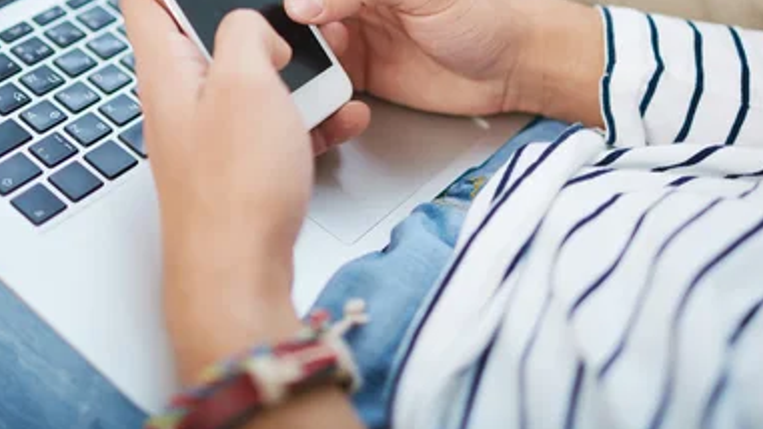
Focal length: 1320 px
What's the depth to the laptop keyboard, in mm?
Around 584 millimetres
The laptop trackpad is how far from the camera, in mm?
Around 598 millimetres
